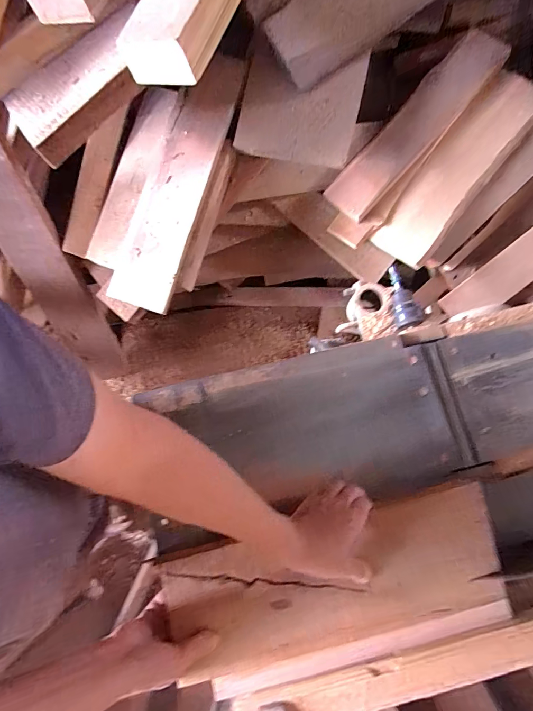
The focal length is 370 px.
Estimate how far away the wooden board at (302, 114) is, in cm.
87.9
